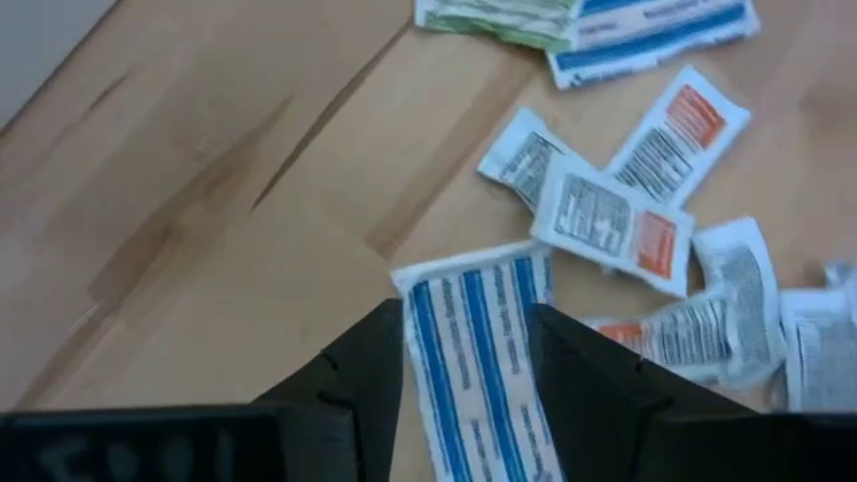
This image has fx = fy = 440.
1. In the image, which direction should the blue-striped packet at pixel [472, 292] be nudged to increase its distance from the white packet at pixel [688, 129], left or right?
Left
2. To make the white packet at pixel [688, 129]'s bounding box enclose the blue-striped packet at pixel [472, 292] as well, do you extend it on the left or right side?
Left
